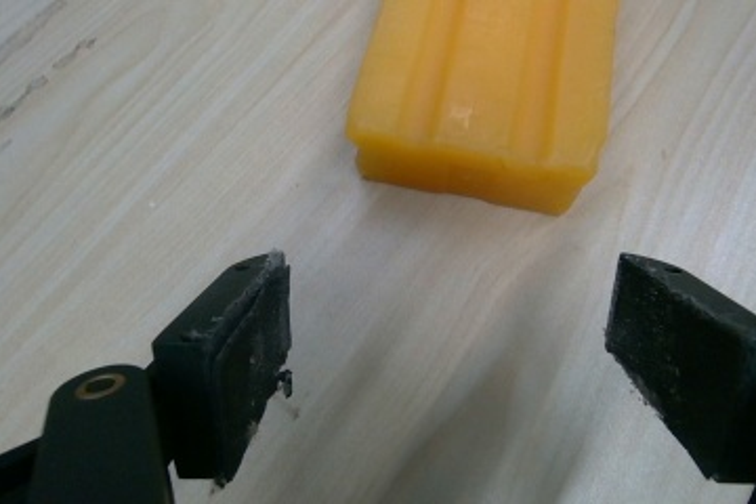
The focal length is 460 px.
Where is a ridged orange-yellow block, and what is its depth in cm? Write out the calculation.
Position in the image: (479, 114)
Edge pixels: (356, 90), (607, 109)
Size in the image = √((607 − 356)² + (109 − 90)²) = 252 px
Actual size ≈ 6.9 cm
Distance from the camera = focal length × actual size ÷ size in the image = 460 × 6.9 ÷ 252 = 12.6 cm
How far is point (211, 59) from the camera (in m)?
0.172
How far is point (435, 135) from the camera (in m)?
0.122
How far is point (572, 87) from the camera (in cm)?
12.4
